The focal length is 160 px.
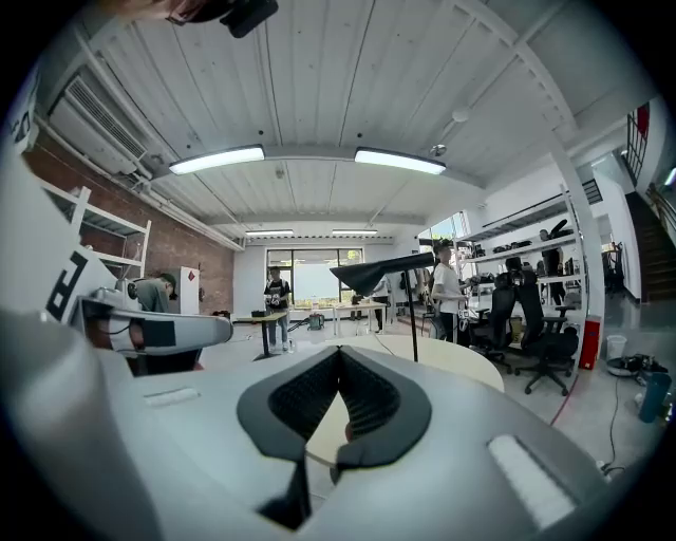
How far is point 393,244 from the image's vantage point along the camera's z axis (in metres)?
4.155

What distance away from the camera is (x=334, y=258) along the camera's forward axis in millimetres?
4004

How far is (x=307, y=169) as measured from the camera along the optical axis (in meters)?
1.782

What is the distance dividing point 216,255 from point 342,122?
376.4 cm

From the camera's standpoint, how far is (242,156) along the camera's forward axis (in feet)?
3.582

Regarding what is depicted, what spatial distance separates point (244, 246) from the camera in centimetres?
386.4

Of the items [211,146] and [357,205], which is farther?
[357,205]

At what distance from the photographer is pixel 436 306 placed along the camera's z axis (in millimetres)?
1329

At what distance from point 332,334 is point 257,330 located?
5.603 ft

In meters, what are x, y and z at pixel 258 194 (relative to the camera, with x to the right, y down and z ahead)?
(-1.278, -1.160, 2.188)

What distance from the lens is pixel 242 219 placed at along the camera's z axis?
2.770 metres

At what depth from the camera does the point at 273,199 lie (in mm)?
2348

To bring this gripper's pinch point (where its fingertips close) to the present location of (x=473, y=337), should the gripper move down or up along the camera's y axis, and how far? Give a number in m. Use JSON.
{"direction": "down", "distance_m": 0.641}

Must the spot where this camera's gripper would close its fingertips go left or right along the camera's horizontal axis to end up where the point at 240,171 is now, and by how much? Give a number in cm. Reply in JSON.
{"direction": "left", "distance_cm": 125.9}

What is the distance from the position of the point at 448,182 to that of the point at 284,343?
11.781 feet

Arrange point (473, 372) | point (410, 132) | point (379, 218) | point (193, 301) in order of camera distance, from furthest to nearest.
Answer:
point (379, 218) > point (193, 301) > point (410, 132) > point (473, 372)

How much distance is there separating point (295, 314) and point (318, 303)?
64.8cm

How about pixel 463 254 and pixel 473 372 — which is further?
pixel 463 254

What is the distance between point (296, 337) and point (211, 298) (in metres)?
2.190

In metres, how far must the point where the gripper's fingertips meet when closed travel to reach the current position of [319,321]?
3.476

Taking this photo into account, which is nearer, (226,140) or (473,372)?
(473,372)

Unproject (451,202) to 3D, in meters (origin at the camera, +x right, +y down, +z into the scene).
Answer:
(2.008, -1.219, 2.427)

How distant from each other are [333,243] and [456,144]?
320.9 centimetres

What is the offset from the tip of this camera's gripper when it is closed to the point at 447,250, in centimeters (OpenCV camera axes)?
(94.9, -21.8, 114.7)

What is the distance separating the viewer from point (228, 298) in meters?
3.707

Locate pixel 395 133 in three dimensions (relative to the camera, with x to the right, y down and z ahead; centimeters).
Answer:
(54.4, -134.8, 125.3)

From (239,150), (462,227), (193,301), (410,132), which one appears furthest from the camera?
(462,227)
